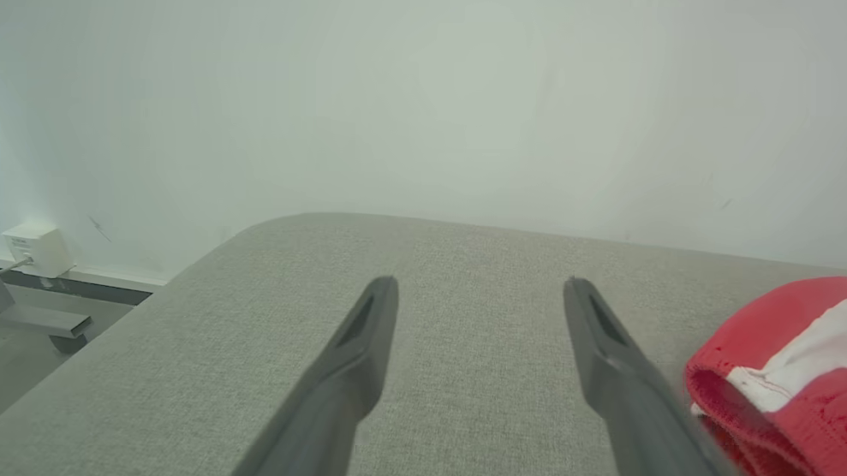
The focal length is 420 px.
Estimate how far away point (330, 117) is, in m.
0.591
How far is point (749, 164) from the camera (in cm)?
54.2
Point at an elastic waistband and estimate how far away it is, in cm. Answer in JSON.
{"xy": [773, 448], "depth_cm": 17.5}
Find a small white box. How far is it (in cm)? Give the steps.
Pixel: (37, 247)
Opposite edges: (27, 222), (51, 277)
Span in the image = √((51 − 27)² + (277 − 222)²) = 60 px
Physical span ≈ 11.7 cm
Depth = focal length × physical span / span in the image = 420 × 11.7 / 60 = 81.9 cm
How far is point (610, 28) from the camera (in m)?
0.490
